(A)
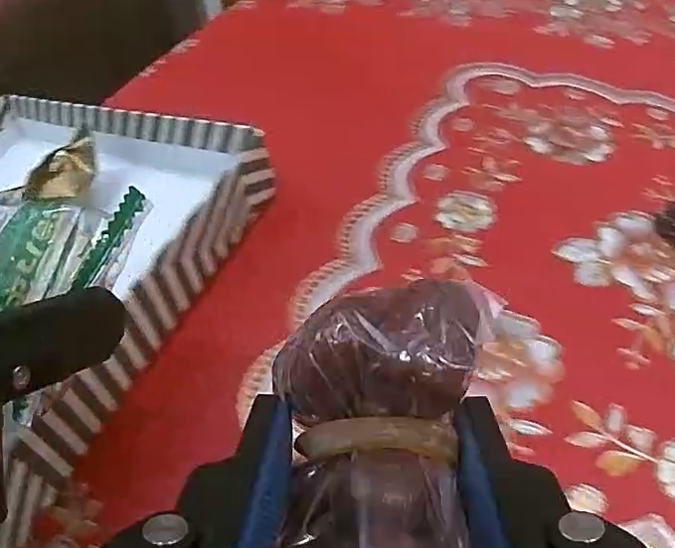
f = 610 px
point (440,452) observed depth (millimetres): 101
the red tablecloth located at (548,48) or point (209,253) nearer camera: point (209,253)
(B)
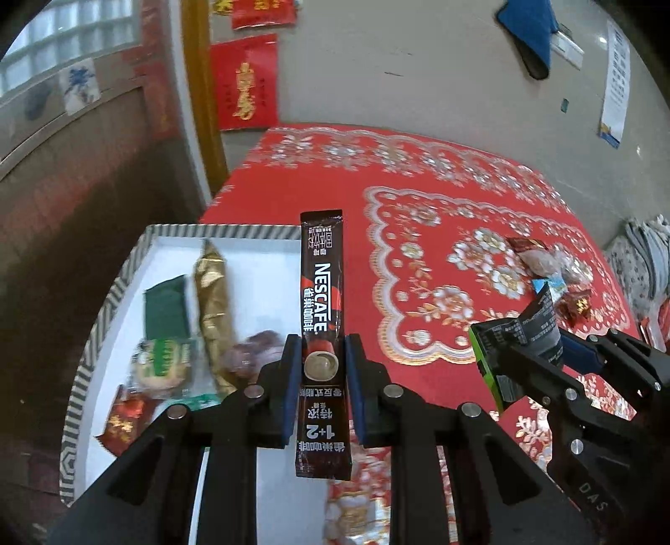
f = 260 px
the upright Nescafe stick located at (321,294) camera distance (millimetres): 132
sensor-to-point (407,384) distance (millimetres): 196
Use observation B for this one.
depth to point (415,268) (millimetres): 280
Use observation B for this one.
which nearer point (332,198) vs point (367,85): point (332,198)
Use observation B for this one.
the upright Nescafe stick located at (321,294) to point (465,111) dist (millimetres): 704
